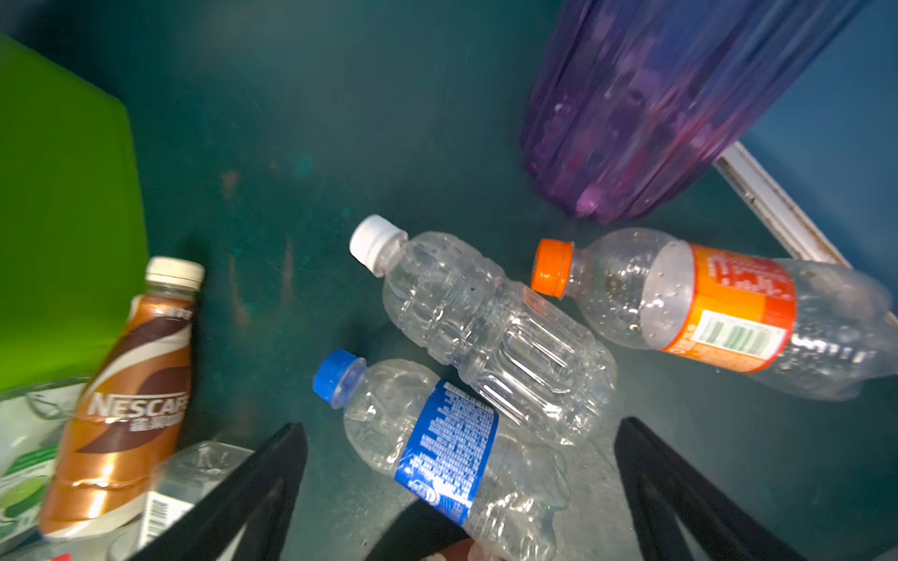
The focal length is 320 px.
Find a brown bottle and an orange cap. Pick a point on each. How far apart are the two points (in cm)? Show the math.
Brown bottle: at (119, 437), depth ≈ 20.0 cm
Orange cap: at (553, 252), depth ≈ 17.8 cm
Offset in the image plane ≈ 29.0 cm
Depth offset = 20.0 - 17.8 = 2.2 cm
Straight-line distance = sqrt(offset in the image plane^2 + depth offset^2) = sqrt(29.0^2 + 2.2^2) = 29.1 cm
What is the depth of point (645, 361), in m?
0.20
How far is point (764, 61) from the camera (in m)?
0.09
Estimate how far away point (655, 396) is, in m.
0.20
